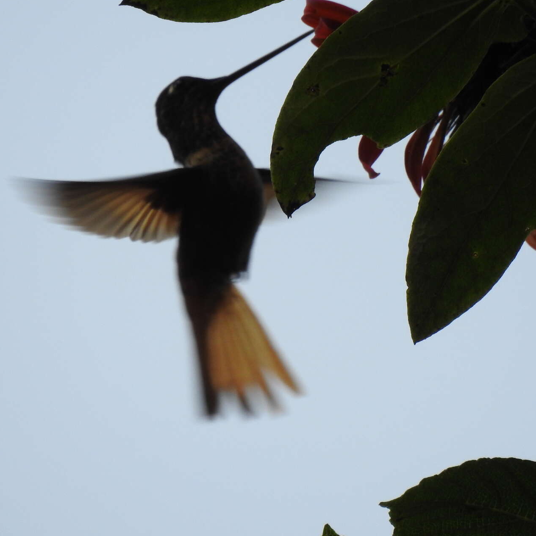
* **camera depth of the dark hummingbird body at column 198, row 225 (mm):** 399
